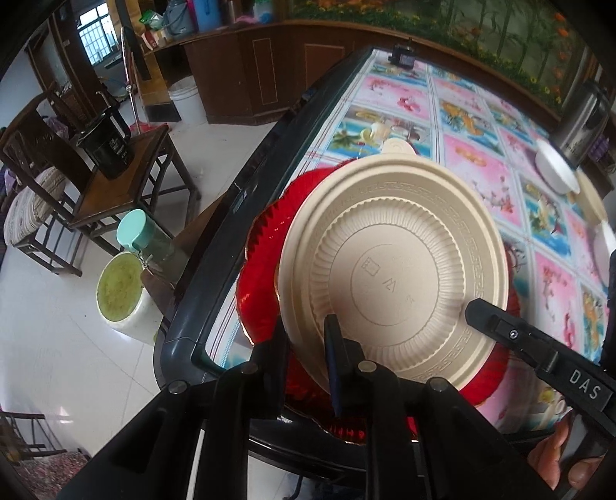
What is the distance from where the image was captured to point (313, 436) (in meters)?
0.132

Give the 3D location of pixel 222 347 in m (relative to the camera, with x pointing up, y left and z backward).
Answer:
(-0.064, 0.061, -0.160)

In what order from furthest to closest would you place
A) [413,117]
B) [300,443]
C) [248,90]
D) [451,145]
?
[248,90] → [413,117] → [451,145] → [300,443]

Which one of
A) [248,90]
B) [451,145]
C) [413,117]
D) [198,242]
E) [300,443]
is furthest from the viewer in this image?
[248,90]

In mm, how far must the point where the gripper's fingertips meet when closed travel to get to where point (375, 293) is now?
51

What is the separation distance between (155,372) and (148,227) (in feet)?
0.740

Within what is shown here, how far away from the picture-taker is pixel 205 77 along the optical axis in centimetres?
107.4

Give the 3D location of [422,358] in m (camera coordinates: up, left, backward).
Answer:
(-0.065, -0.079, -0.135)

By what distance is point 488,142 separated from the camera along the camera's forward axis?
0.269 meters

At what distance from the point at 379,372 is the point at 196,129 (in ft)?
6.248

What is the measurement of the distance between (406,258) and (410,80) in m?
0.445

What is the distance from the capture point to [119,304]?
55.3 cm

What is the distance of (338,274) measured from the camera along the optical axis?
148 mm

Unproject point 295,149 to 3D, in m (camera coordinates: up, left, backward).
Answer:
(0.125, 0.011, -0.247)

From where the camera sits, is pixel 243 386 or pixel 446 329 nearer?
pixel 243 386

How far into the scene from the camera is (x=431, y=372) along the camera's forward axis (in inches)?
4.98

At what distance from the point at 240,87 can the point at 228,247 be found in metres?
1.437

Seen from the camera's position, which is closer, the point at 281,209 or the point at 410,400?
the point at 410,400

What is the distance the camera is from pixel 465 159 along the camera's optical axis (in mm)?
245

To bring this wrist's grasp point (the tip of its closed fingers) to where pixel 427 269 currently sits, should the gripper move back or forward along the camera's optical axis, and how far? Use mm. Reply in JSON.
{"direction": "forward", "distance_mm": 20}

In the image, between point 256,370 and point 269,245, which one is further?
point 269,245

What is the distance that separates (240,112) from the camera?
4.304 feet

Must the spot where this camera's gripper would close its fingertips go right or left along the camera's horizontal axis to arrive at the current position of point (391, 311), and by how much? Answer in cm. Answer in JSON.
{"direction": "right", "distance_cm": 5.7}

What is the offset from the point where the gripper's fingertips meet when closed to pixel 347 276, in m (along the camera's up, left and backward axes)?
(0.025, -0.027, -0.018)

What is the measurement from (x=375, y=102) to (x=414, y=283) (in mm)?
302

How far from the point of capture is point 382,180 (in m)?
0.129

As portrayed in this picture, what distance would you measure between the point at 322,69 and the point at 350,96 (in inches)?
43.85
